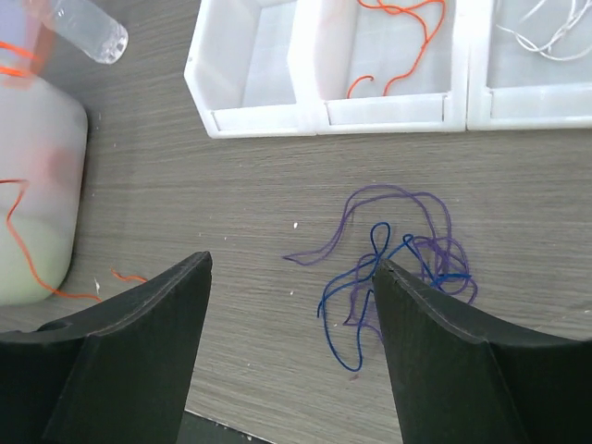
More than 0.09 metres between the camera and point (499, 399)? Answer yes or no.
No
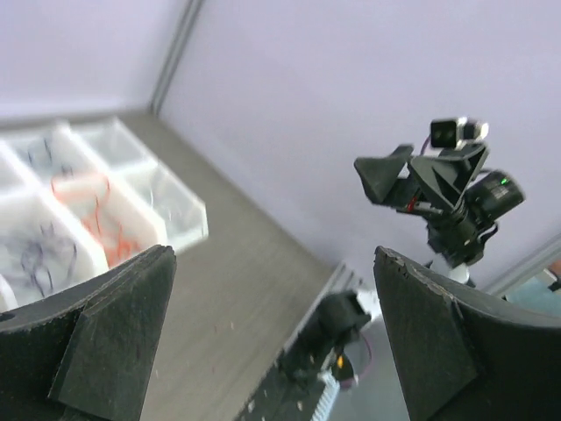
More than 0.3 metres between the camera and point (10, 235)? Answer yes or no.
Yes
